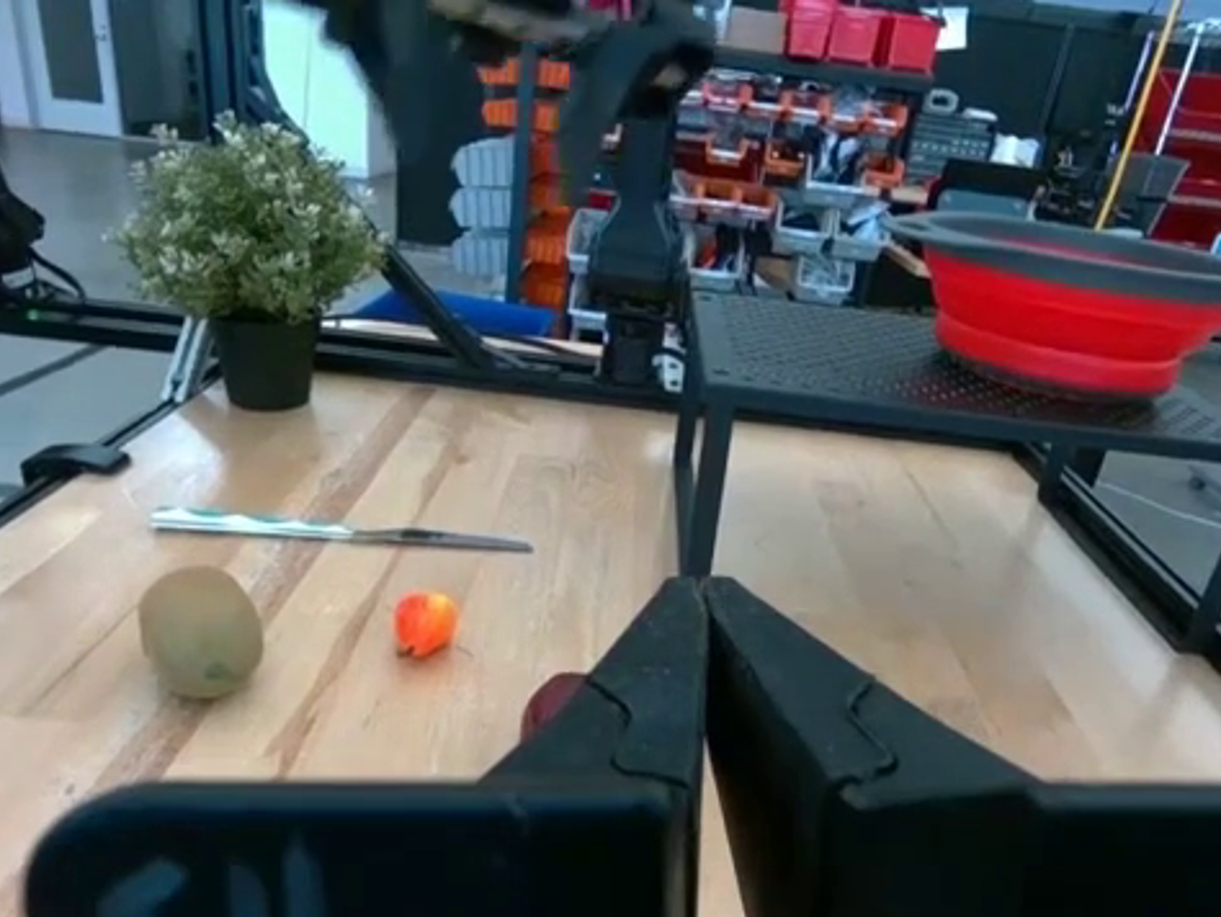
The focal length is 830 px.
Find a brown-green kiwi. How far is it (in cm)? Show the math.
Position in the image: (202, 622)
Endpoints: (200, 567), (200, 696)
Size in pixels = 696 - 567 = 129 px
Physical size: about 5.8 cm
Depth = focal length * physical size / size in pixels = 830 * 5.8 / 129 = 37.3 cm
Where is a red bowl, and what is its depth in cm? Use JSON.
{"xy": [1078, 307], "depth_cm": 43.3}
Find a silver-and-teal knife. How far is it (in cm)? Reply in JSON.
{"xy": [173, 519], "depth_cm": 50.1}
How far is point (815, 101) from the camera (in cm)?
216.7
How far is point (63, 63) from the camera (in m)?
4.920
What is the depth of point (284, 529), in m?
0.509
